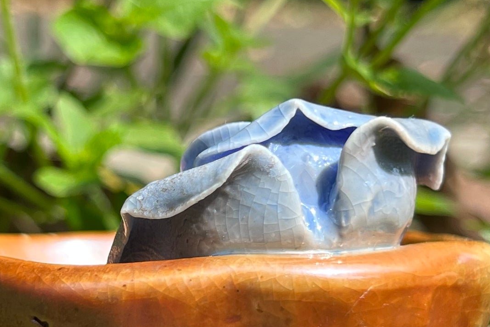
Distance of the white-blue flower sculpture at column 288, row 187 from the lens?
22.1 cm
